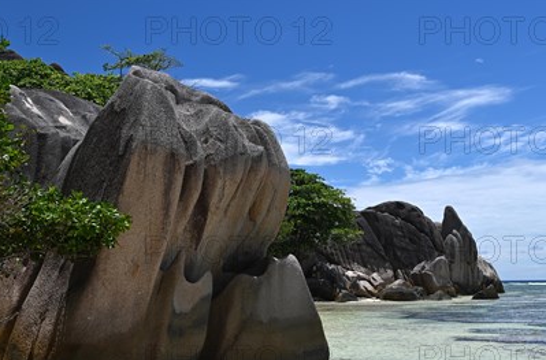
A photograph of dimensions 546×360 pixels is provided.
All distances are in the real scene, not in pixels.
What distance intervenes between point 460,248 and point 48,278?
58.1 metres

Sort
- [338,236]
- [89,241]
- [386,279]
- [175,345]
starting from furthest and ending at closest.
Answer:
[386,279]
[338,236]
[175,345]
[89,241]

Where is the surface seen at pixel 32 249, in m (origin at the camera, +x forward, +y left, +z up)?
(9.94, 3.43, -0.99)

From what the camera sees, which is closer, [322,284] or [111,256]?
[111,256]

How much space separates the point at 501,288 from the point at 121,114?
240 feet

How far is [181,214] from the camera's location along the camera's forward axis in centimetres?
1193

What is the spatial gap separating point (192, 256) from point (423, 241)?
56.5 metres

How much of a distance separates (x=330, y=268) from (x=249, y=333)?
41.8 meters

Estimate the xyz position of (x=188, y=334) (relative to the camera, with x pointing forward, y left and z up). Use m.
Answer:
(12.07, 1.47, -2.68)

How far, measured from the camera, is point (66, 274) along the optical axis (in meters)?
11.0

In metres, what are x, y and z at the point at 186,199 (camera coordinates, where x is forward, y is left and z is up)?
(11.94, 1.48, -0.33)

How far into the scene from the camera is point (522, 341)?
2391 cm

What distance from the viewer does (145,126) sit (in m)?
11.2

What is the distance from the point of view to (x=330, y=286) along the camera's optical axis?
5193 centimetres

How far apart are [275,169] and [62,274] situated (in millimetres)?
5219

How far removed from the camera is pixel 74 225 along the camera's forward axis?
9302 mm

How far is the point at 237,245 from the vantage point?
14472 millimetres

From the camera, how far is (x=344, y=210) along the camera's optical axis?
48944 millimetres

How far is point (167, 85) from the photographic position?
14.0 metres

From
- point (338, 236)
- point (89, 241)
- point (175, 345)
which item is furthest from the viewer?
point (338, 236)

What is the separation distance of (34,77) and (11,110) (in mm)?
20657

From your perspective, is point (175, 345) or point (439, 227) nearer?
point (175, 345)

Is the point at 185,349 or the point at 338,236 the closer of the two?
the point at 185,349
